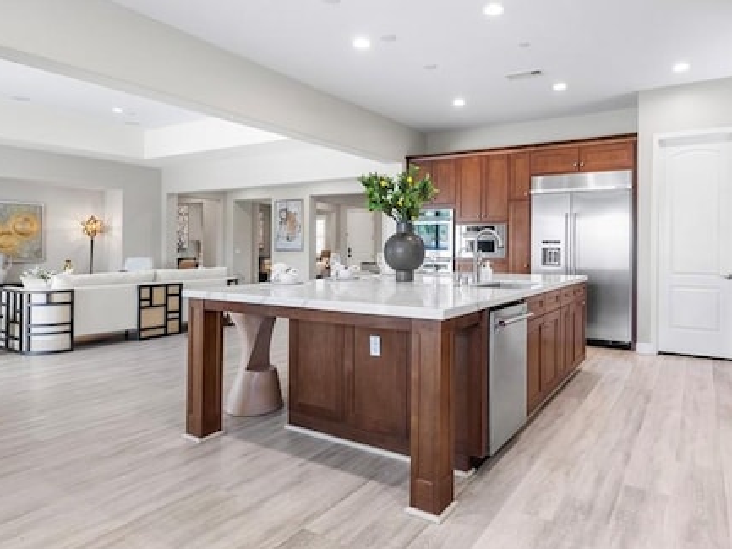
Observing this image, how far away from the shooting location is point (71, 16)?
11.4ft

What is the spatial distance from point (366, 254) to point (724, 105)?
9.32m

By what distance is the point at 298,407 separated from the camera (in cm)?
323

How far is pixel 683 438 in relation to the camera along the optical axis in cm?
283

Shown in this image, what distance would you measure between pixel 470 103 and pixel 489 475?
14.8ft

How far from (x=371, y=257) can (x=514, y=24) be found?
948 centimetres

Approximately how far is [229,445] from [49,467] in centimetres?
86

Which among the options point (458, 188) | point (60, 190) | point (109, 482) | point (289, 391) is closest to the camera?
point (109, 482)

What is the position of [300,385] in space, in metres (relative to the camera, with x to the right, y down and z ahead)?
(-0.39, 0.70, 3.22)

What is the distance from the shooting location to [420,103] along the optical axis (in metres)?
5.82

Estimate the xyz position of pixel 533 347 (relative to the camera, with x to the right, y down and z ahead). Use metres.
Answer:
(1.10, 0.47, 3.14)

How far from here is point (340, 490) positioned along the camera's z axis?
2.42m

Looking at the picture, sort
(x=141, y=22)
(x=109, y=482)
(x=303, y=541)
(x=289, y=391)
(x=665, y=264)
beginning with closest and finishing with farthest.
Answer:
(x=303, y=541) → (x=109, y=482) → (x=289, y=391) → (x=141, y=22) → (x=665, y=264)

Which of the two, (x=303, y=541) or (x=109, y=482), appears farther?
(x=109, y=482)

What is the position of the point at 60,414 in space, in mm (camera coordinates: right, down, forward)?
(-2051, 943, 3685)

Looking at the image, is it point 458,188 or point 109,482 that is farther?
point 458,188

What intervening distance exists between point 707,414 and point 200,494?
10.5 ft

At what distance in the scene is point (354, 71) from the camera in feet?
15.8

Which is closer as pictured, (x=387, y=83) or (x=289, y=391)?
(x=289, y=391)

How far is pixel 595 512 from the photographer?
6.87 ft

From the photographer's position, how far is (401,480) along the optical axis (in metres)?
2.50

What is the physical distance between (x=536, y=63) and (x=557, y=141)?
6.10 feet

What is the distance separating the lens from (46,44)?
3.35 metres
